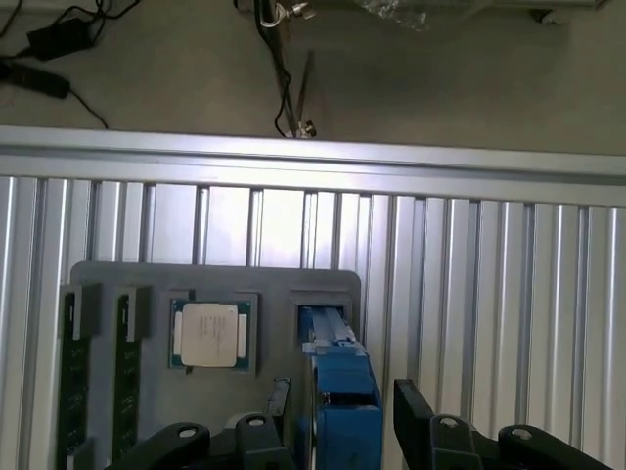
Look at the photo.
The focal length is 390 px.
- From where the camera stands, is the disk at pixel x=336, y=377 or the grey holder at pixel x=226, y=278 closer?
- Comparing how far the disk at pixel x=336, y=377 and the grey holder at pixel x=226, y=278 are from the camera, the nearer is the disk.
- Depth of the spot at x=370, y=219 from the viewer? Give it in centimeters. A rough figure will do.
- Judging by eye, the spot at x=370, y=219 is 28 centimetres from the camera.
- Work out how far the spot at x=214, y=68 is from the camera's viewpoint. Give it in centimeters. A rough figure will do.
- The spot at x=214, y=68 sits 114 centimetres from the camera.
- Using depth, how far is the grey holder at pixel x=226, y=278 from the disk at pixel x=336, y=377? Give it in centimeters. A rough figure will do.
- distance from the grey holder at pixel x=226, y=278 to the disk at pixel x=336, y=377 is roughly 17 centimetres
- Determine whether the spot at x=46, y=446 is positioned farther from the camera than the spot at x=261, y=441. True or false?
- true
